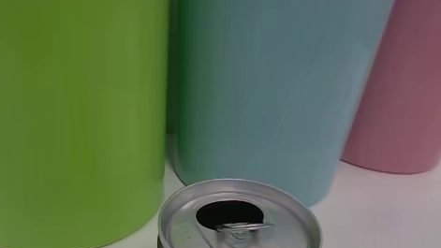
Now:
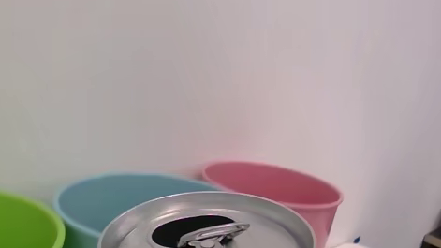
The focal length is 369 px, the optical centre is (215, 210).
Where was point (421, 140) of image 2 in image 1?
out of view
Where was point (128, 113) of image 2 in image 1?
out of view
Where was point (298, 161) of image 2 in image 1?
out of view
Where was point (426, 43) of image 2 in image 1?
out of view
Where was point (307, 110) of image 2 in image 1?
out of view
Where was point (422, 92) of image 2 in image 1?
out of view
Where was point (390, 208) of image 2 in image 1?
out of view
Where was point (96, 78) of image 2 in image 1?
out of view
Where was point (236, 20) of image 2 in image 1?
out of view
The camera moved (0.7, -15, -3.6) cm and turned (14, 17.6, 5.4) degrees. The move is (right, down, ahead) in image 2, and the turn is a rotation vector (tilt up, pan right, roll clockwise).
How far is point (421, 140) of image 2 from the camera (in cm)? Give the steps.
In image 1: out of view, so can't triangulate
Depth by eye ~ 93.9 cm
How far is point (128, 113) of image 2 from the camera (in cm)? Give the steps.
In image 1: out of view, so can't triangulate
Depth by eye ~ 36.5 cm
